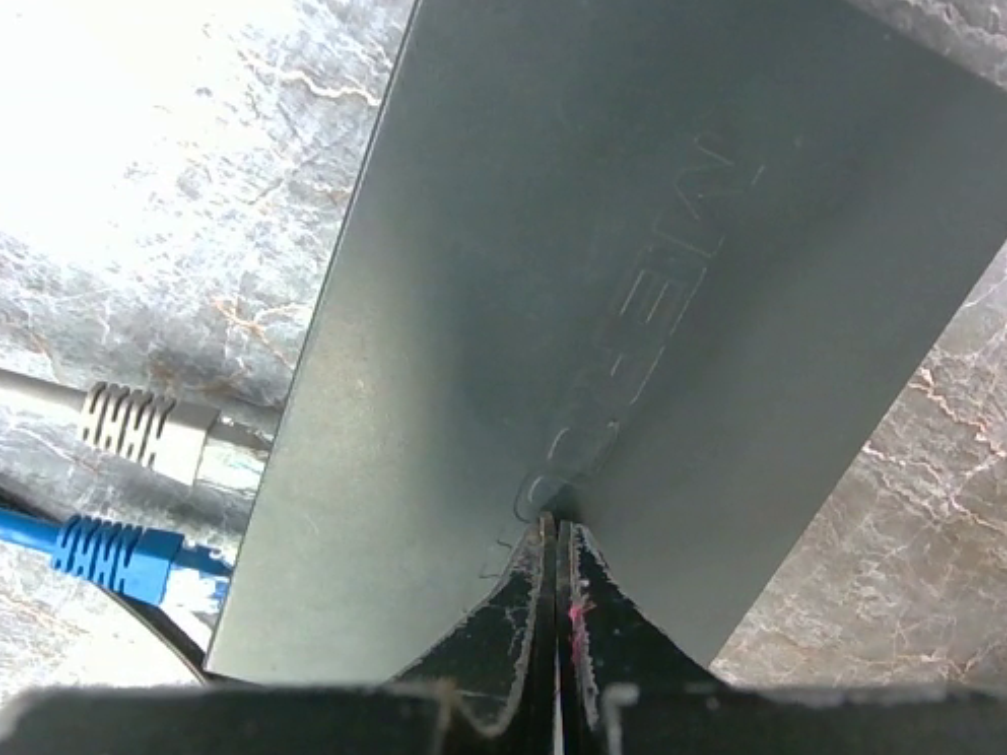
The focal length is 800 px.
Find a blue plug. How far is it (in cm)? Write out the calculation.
Position in the image: (122, 548)
Endpoints: (134, 598), (147, 528)
Span in the image = √((147 - 134)² + (598 - 528)²) = 71 px
Actual span ≈ 1.5 cm
Depth = focal length · actual span / span in the image = 800 · 1.5 / 71 = 16.9 cm
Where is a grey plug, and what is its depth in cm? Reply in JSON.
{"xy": [147, 421], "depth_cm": 14.6}
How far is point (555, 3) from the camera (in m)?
0.109
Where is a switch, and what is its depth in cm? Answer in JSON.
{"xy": [614, 291], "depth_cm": 12.9}
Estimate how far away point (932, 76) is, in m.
0.118
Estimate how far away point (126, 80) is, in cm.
13.2
